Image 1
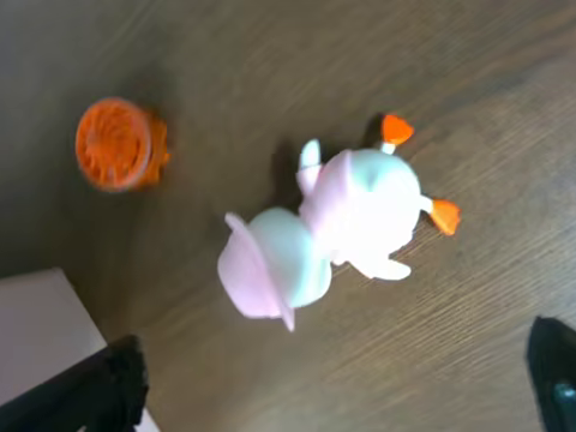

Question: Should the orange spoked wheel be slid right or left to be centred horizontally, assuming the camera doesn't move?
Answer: Right

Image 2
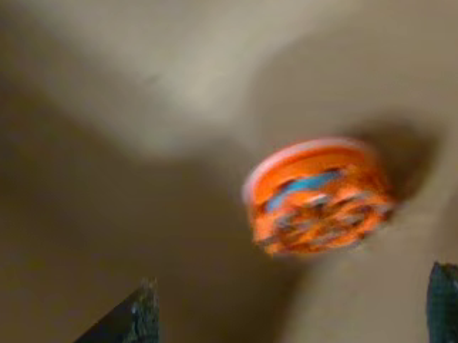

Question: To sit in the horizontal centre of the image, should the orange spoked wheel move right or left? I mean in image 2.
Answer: Left

